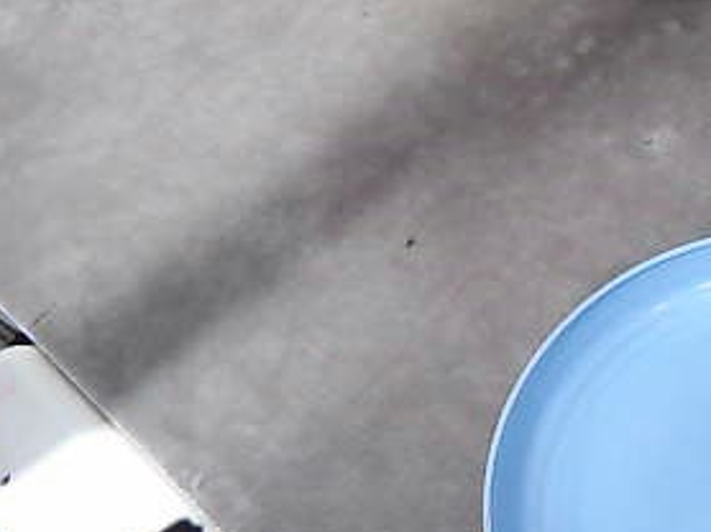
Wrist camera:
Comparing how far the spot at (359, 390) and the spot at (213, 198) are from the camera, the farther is the spot at (213, 198).
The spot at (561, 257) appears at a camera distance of 51 centimetres.
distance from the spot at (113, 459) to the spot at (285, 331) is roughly 10 centimetres
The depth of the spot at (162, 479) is 54 centimetres.
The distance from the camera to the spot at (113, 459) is 56 centimetres.
